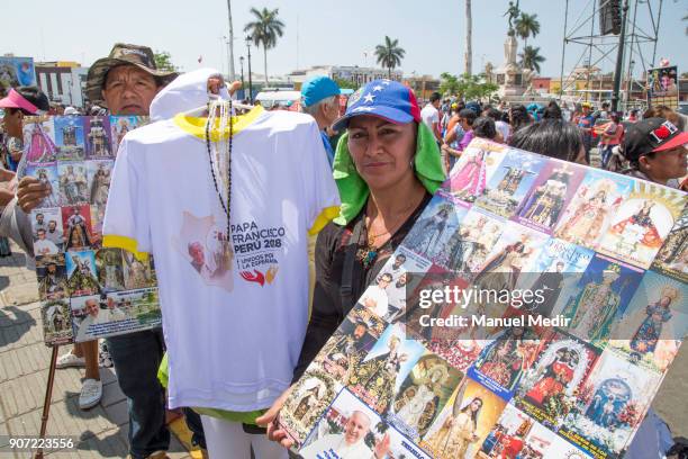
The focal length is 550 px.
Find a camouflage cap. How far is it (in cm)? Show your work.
Location: (123, 59)
Opposite edges: (87, 79), (154, 59)
Size in the image = √((154 − 87)² + (79 − 59)²) = 70 px
True size ≈ 22.3 cm
Depth = focal length × true size / size in the image = 550 × 22.3 / 70 = 175.2 cm
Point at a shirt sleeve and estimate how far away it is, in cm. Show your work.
Location: (127, 206)
Opposite edges: (125, 138), (129, 251)
Size in the image = √((129 − 125)² + (251 − 138)²) = 113 px
True size ≈ 24.8 cm
Depth = focal length × true size / size in the image = 550 × 24.8 / 113 = 120.7 cm
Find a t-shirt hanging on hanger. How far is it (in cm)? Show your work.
Location: (191, 258)
Opposite edges: (205, 118), (234, 408)
Size in the image = √((234 − 205)² + (408 − 118)²) = 291 px
True size ≈ 64.6 cm
Depth = focal length × true size / size in the image = 550 × 64.6 / 291 = 122.1 cm
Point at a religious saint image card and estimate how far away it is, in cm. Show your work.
Location: (652, 323)
Opposite edges: (636, 363), (670, 278)
Size in the image = √((670 − 636)² + (363 − 278)²) = 92 px
True size ≈ 13.9 cm
Depth = focal length × true size / size in the image = 550 × 13.9 / 92 = 83.1 cm
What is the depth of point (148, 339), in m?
1.715
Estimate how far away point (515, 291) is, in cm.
93.4
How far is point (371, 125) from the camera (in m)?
1.139
